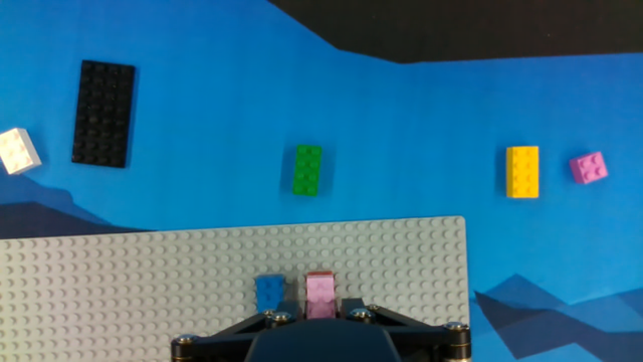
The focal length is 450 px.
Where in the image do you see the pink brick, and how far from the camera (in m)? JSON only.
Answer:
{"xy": [320, 295], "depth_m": 0.277}

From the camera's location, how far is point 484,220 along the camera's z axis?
299mm

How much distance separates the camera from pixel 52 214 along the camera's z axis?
11.34 inches

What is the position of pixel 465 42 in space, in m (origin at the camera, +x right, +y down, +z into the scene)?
(0.091, -0.094, 0.295)

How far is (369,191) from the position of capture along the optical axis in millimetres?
295

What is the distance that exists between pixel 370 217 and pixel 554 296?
13.3 centimetres

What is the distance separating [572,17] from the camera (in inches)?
11.70

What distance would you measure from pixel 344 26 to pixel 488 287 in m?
0.194

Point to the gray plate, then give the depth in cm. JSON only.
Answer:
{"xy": [120, 292], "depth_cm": 28.9}

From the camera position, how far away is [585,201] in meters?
0.301

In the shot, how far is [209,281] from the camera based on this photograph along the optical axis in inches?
11.47

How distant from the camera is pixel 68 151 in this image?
0.287m

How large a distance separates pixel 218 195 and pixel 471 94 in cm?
17.7

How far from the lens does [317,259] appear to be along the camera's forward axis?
0.293 metres

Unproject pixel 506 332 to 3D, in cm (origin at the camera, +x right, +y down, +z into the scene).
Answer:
(12.0, 9.6, 30.2)

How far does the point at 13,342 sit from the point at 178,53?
8.34 inches

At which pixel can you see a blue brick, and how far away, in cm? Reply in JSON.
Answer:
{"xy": [268, 293], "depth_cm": 27.8}
